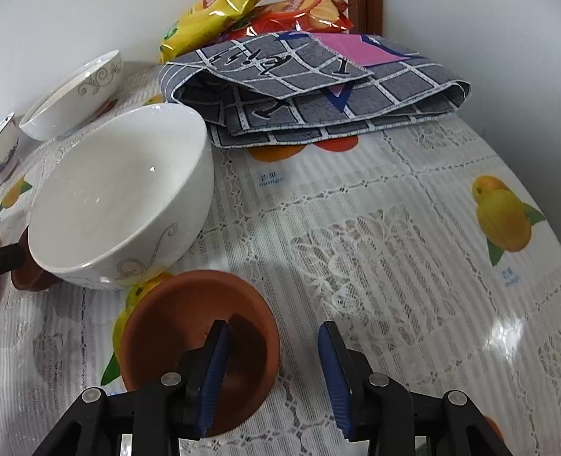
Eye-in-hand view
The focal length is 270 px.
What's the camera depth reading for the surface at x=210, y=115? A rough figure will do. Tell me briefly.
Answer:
Maybe 19 centimeters.
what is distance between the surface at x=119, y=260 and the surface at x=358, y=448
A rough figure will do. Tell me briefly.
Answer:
13 centimeters or so.
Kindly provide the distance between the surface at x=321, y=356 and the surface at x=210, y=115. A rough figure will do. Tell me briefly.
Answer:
Just about 18 centimeters.
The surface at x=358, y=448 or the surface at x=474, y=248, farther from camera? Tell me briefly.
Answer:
The surface at x=474, y=248 is deeper.
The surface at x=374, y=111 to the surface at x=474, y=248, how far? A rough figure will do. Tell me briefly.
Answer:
Best guess: 12 centimeters.
